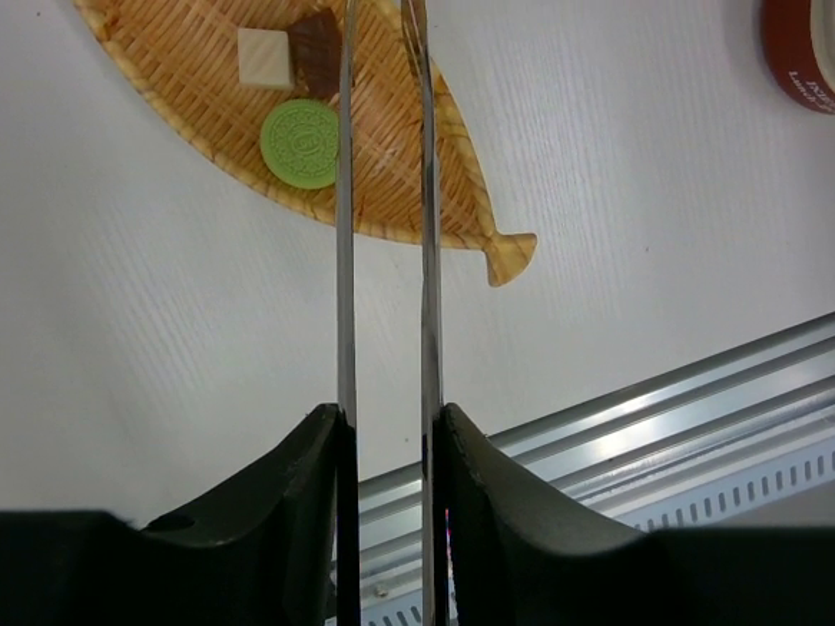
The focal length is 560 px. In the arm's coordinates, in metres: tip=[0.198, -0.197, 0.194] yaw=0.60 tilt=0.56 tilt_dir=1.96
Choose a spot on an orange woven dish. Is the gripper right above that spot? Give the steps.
Orange woven dish: at (174, 46)
Spot straight below the gripper: (350, 278)
Gap right in the image ≈ -0.079 m
Gap up in the image ≈ 0.116 m
Image right, in the arm's axes = (cos(yaw), sin(yaw)) = (cos(0.60), sin(0.60)) = (0.825, 0.565)
Image up, in the arm's axes = (-sin(yaw), cos(yaw)) = (-0.565, 0.825)
Move = gap right × image right + gap up × image up = -0.079 × (0.825, 0.565) + 0.116 × (-0.565, 0.825) = (-0.131, 0.051) m
Target = tip + move = (0.198, -0.197) + (-0.131, 0.051) = (0.067, -0.146) m
Length of the move = √((-0.131)² + 0.051²) = 0.141 m
Lined up (within 0.02 m)? 0.141 ≥ 0.02, so no
